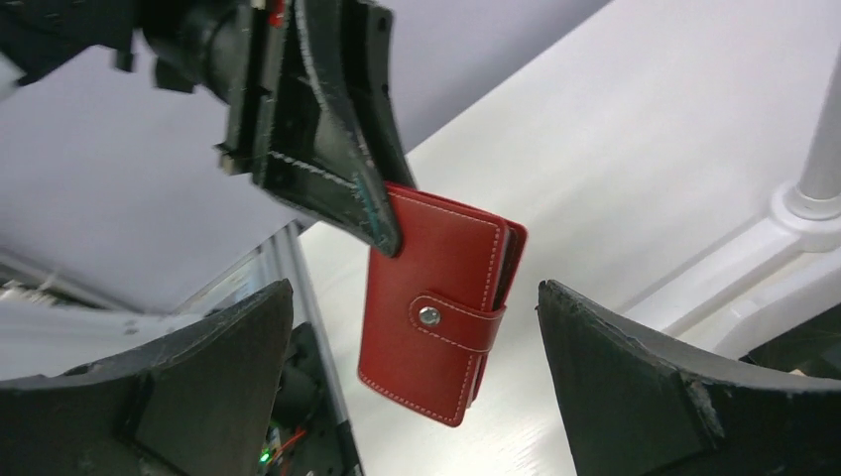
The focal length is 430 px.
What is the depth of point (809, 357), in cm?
28.7
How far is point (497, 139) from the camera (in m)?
0.572
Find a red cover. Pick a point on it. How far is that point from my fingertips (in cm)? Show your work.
Where the fingertips would meet: pixel (413, 287), depth ≈ 15.0 cm
Red cover: pixel (439, 287), depth ≈ 19.4 cm
Forward = object depth - fingertip depth = 19.4 - 15.0 = 4.4 cm
Right of the fingertips ≈ 1.1 cm
Down from the fingertips ≈ 0.5 cm
Distance = √(forward² + right² + down²) = √(4.4² + 1.1² + 0.5²) = 4.6 cm
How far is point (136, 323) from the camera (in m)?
0.344
